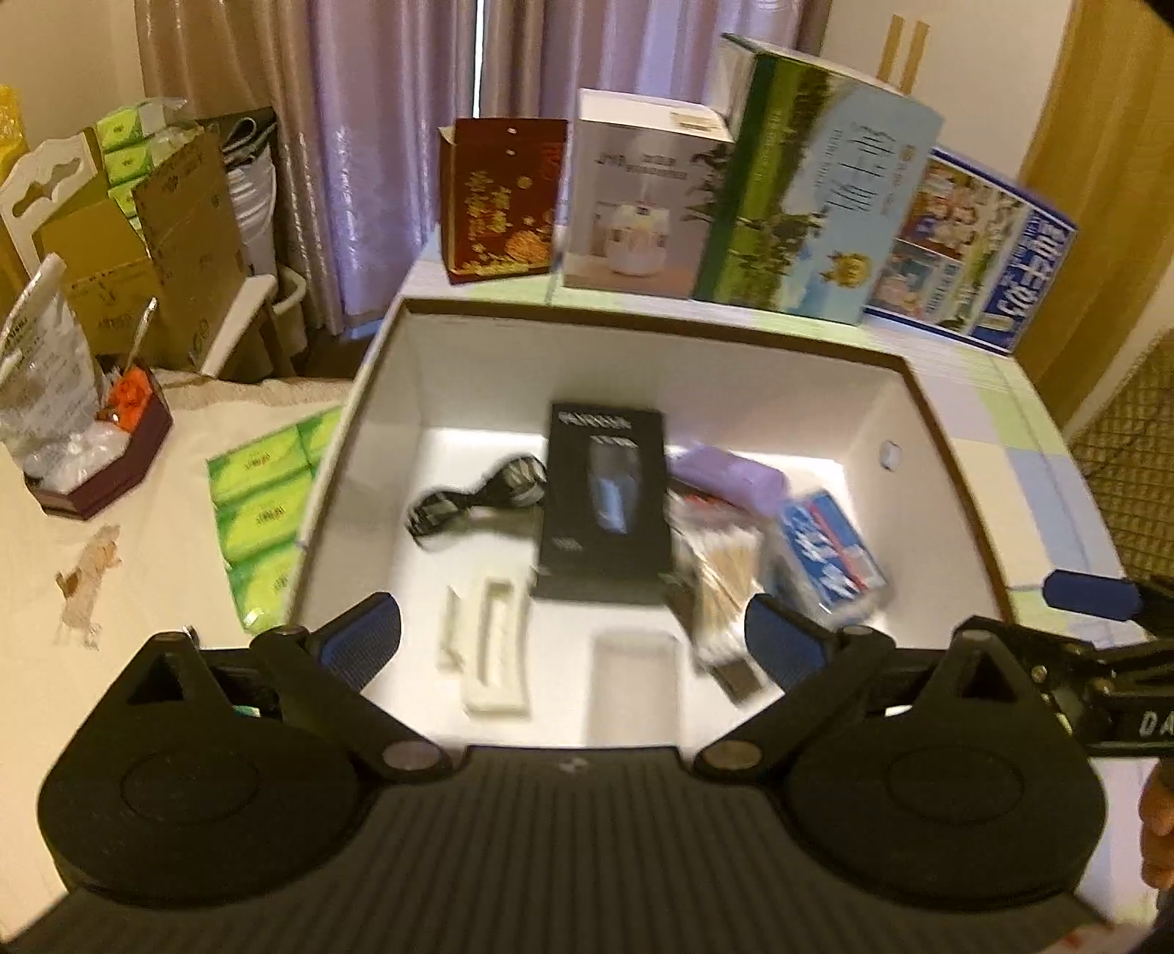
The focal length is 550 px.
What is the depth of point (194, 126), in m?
0.789
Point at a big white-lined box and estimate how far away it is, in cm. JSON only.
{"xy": [918, 412], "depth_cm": 30.8}
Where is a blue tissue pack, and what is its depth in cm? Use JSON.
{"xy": [830, 551], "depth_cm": 30.0}
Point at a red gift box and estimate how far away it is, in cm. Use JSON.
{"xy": [503, 199], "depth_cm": 45.6}
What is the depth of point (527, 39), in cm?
97.4
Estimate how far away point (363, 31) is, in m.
0.938
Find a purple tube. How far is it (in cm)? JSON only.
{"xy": [727, 474], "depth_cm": 31.5}
